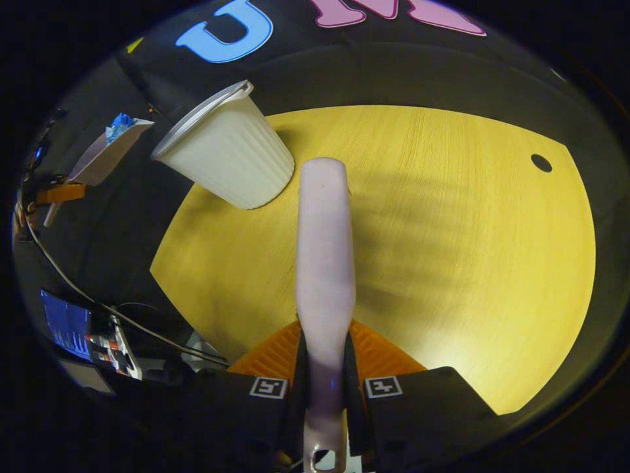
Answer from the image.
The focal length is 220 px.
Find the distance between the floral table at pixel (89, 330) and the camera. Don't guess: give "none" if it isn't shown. none
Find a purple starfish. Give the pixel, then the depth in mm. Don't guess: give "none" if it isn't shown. none
